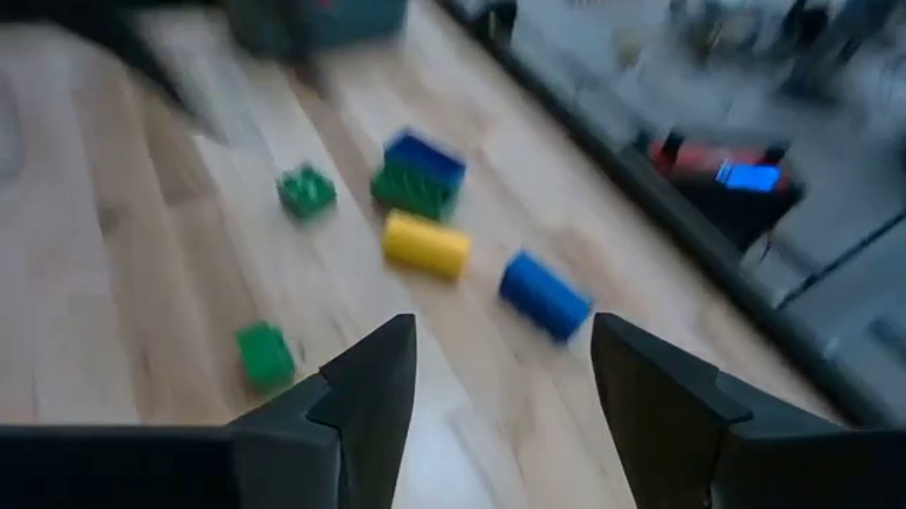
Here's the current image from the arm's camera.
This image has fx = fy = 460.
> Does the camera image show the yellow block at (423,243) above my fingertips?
yes
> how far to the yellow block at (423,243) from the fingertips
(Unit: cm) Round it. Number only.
22
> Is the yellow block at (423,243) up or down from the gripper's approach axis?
down
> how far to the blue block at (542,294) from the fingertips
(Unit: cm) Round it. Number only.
21
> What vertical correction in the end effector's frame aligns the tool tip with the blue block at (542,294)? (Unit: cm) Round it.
8 down
